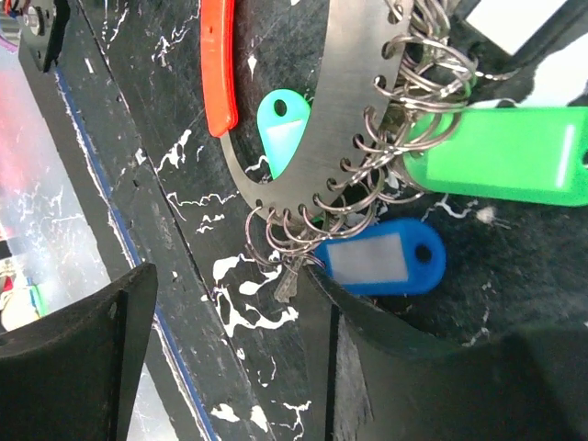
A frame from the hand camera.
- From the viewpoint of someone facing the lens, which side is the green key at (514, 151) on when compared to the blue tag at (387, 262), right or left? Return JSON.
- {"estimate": "left"}
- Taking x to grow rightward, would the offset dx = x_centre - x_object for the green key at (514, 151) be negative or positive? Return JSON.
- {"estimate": "negative"}
